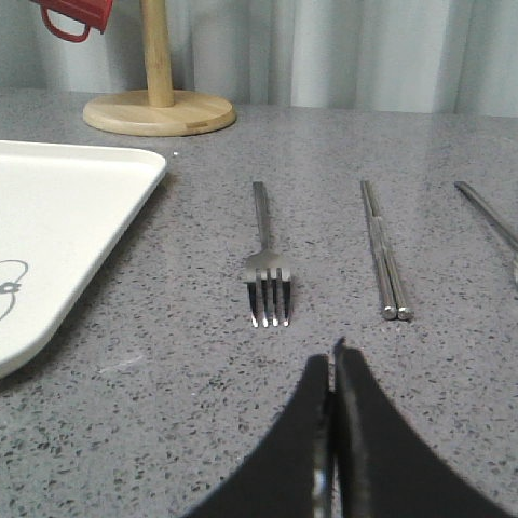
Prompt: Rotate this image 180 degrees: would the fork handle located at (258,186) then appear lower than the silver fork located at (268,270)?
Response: yes

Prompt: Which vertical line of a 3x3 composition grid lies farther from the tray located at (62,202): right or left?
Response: right

